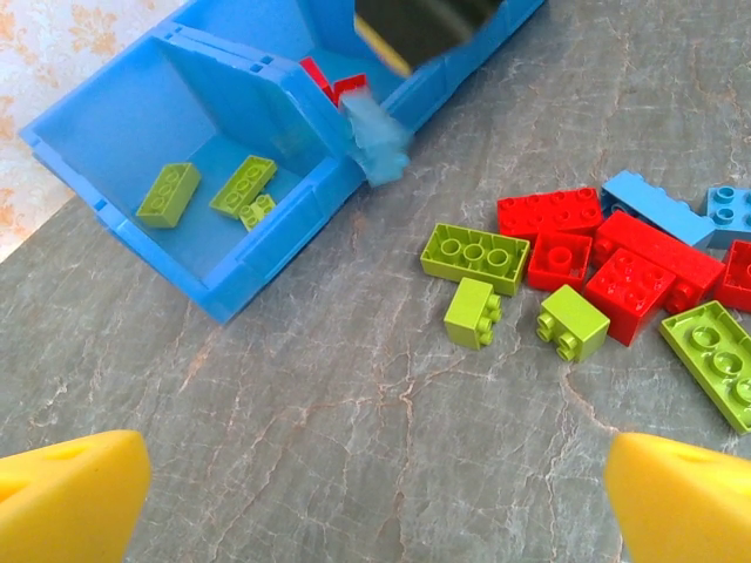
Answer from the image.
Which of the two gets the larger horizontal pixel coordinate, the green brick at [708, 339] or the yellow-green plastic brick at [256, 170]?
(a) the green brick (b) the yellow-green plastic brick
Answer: a
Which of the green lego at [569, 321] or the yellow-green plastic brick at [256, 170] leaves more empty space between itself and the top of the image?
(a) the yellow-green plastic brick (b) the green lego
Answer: b
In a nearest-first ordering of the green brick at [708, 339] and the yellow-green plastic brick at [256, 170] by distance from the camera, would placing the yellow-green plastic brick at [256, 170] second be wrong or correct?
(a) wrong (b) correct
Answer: b
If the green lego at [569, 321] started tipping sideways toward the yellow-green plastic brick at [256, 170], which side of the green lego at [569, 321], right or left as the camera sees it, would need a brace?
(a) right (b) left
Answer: b
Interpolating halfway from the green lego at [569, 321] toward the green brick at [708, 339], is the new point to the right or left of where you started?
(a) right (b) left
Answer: a
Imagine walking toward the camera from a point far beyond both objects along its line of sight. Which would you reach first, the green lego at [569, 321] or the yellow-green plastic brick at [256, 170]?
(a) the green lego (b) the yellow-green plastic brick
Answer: b
